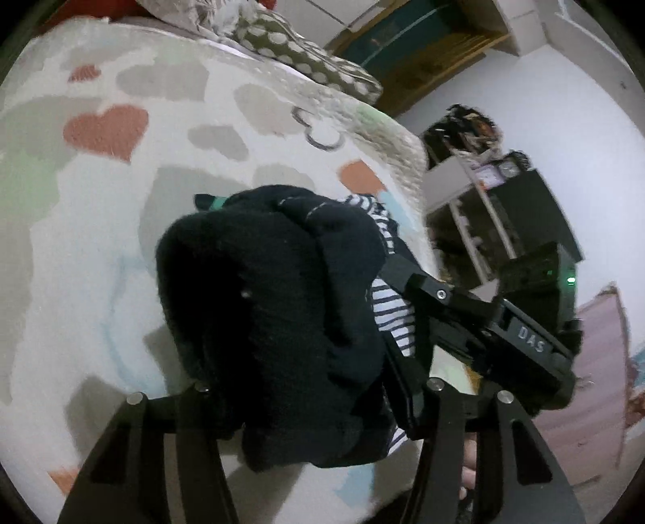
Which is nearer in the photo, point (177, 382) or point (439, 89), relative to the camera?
point (177, 382)

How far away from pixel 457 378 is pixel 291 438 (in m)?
0.387

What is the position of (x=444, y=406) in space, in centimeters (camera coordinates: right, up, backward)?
(3.9, -4.2, -6.2)

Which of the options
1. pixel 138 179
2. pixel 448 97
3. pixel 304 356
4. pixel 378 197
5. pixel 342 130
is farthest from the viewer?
pixel 448 97

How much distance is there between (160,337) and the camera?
123 millimetres

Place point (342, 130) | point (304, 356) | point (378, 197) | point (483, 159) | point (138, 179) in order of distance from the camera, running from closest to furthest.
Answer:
point (304, 356)
point (138, 179)
point (378, 197)
point (342, 130)
point (483, 159)

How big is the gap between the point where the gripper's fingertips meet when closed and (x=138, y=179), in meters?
0.177

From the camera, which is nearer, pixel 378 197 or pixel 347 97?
pixel 378 197

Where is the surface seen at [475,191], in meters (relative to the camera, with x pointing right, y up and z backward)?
(0.985, 0.510, -1.301)

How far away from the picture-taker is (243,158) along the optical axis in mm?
228

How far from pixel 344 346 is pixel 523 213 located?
6.367 feet

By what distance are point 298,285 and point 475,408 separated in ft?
0.247

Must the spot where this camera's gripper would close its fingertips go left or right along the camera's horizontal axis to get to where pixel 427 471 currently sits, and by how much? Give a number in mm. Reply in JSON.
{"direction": "right", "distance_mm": 26}

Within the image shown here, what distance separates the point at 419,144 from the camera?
1.554ft

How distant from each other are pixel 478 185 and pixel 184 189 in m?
1.610

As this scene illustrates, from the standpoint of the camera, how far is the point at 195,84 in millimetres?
218

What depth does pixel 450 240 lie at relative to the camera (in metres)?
1.529

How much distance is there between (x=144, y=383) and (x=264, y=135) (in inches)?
11.16

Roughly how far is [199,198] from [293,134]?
20.2 cm

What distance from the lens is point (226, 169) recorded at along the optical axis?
20.7 cm

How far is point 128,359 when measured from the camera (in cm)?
10.4

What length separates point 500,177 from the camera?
4.718 ft

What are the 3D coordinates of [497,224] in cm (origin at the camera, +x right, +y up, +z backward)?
(98.7, 26.2, -111.2)

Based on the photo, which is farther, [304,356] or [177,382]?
[177,382]

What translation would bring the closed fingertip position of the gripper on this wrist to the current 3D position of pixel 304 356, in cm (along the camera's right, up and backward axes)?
(-0.5, 0.7, 5.4)

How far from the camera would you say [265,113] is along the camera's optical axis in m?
0.286

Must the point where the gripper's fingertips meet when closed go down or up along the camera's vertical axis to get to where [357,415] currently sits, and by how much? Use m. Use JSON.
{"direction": "down", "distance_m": 0.024}
